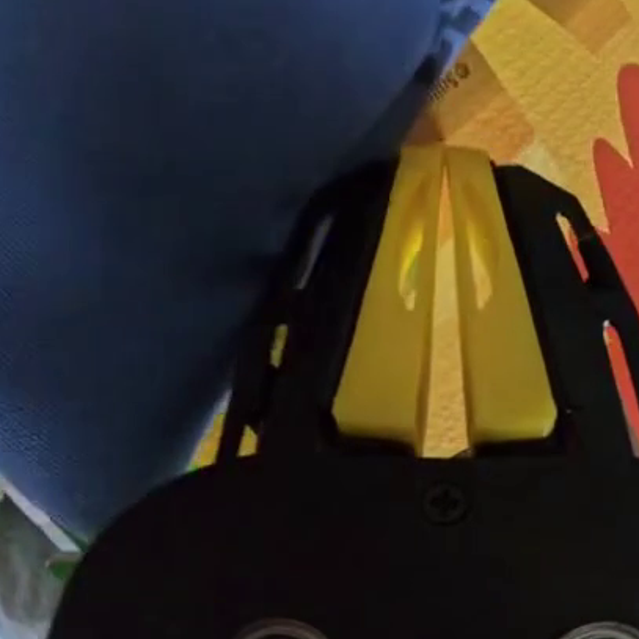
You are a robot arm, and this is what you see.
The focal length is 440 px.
What is the distance between the camera and the surface at 529,71? I need it in inches. Just the number.
6.6
Roughly how far is the surface at 529,71 from the surface at 515,371 in the actual scene? I need it in inches. Just the number.
6.8
What's the straight distance from the surface at 553,44 over to the surface at 506,476? I need it in inches. Just the number.
8.4
Distance between the surface at 556,127 and the surface at 575,164 please
I need it in inches. Just the number.
0.8
How far does the camera sit from the surface at 575,164? I need it in inches. Just the number.
6.9
What's the camera's distance to the surface at 506,476? I need it in inches. Just the number.
2.1
ok so the surface at 443,380 and the surface at 515,371, which one is further away from the camera in this shot
surface at 443,380
Report the depth value at the surface at 553,44. I need it in inches. Just the number.
6.6
